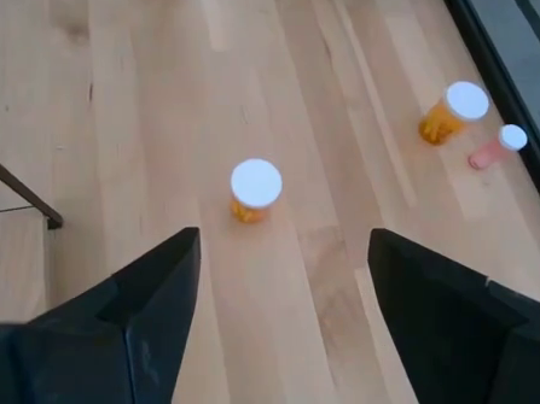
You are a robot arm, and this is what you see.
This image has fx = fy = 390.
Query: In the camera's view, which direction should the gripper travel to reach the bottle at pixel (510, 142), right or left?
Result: Right.
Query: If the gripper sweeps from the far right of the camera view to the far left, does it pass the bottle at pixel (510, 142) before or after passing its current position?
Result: Before.
